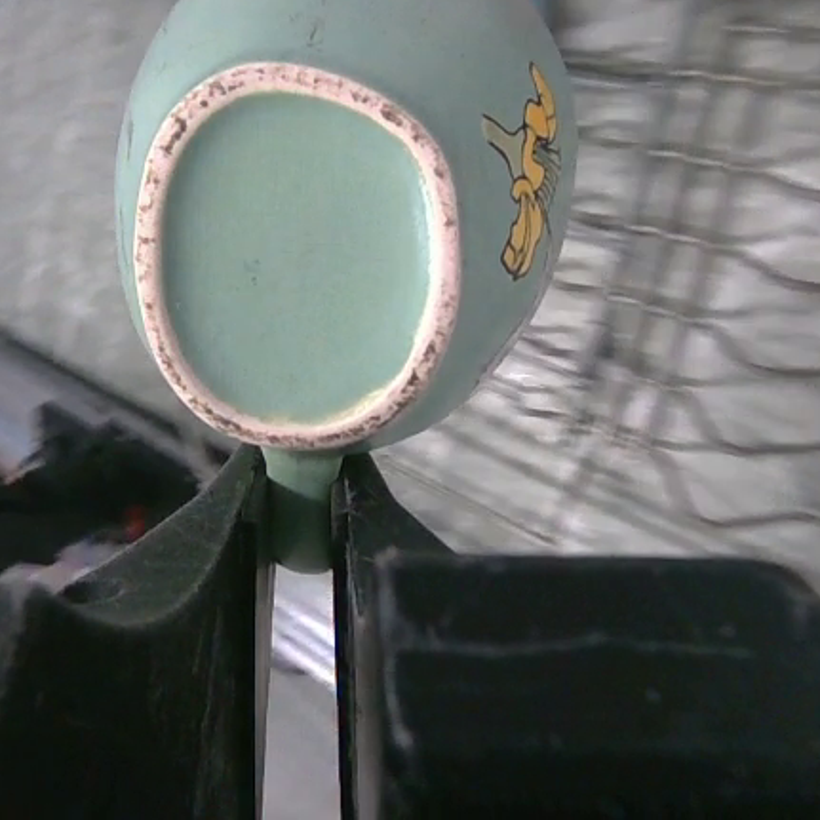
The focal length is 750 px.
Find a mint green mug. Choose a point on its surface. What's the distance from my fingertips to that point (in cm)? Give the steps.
Where the fingertips would meet: at (325, 442), depth ≈ 14.9 cm
Mint green mug: at (347, 164), depth ≈ 9.1 cm
Forward = object depth - fingertip depth = 9.1 - 14.9 = -5.8 cm
Right of the fingertips ≈ 0.4 cm
Down from the fingertips ≈ -4.0 cm
Distance = sqrt(forward^2 + right^2 + down^2) = sqrt((-5.8)^2 + 0.4^2 + (-4.0)^2) = 7.1 cm
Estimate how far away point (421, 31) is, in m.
0.095
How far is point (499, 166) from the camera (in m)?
0.098
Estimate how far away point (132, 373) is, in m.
0.541
